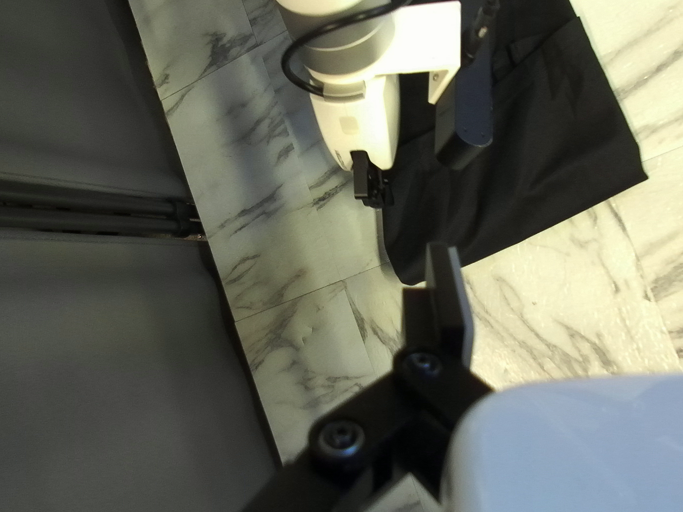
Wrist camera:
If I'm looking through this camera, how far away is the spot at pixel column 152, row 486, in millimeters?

Approx. 488 mm.

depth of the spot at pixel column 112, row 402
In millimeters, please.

Approx. 488 mm.

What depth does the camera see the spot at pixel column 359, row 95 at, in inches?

Approx. 15.5 in.

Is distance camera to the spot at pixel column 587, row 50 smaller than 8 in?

Nope.

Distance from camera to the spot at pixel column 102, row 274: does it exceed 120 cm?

Nope.

